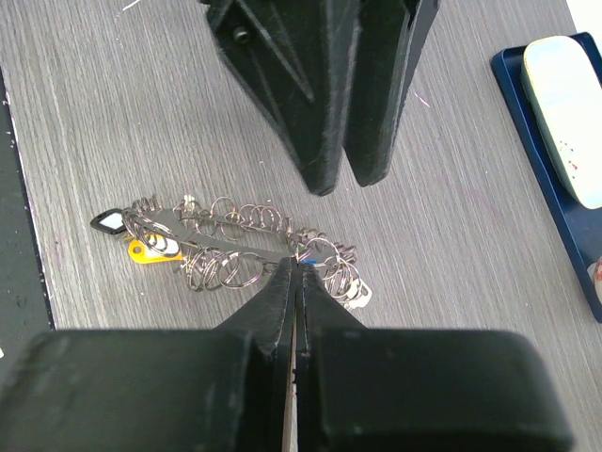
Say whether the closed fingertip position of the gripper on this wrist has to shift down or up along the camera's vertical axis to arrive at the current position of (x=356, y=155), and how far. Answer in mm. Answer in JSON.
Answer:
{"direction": "up", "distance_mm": 50}

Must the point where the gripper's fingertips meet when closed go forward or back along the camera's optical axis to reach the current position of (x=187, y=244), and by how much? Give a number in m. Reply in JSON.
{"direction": "forward", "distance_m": 0.137}

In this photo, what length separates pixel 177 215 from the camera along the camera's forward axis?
0.942 ft

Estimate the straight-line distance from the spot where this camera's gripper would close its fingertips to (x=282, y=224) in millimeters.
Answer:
169

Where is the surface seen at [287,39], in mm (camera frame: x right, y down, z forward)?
(-5, -65, 128)

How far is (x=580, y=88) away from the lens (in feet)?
1.571

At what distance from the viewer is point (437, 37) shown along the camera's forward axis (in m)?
0.425

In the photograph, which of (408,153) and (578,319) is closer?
(408,153)

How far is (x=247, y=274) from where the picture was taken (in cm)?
29.9

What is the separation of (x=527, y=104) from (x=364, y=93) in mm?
392

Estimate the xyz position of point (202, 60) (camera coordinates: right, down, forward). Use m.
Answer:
(-0.086, -0.142, 0.316)

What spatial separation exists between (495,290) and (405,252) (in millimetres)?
118

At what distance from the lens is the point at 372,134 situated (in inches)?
6.29

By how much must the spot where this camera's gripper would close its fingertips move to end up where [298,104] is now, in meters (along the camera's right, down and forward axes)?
(0.001, -0.063, -0.013)

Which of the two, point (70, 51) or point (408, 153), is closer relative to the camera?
point (70, 51)

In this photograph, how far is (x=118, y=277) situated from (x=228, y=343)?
0.264 metres

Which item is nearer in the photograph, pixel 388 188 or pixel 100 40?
pixel 100 40

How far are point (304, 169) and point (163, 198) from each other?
176 mm

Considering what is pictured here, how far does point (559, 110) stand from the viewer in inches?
18.27

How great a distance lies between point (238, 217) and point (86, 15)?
0.199 meters

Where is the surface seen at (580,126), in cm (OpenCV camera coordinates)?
(36.1, -12.8, 47.2)

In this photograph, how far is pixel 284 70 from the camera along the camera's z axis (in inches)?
5.32

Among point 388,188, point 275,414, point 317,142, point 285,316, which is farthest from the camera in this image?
point 388,188

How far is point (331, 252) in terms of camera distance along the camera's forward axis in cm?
32.9

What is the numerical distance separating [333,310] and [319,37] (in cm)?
8.6

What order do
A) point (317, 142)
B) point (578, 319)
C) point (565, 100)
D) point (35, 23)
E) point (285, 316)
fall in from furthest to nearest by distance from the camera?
point (565, 100) > point (578, 319) > point (35, 23) > point (317, 142) > point (285, 316)

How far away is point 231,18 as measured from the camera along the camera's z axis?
5.37 inches
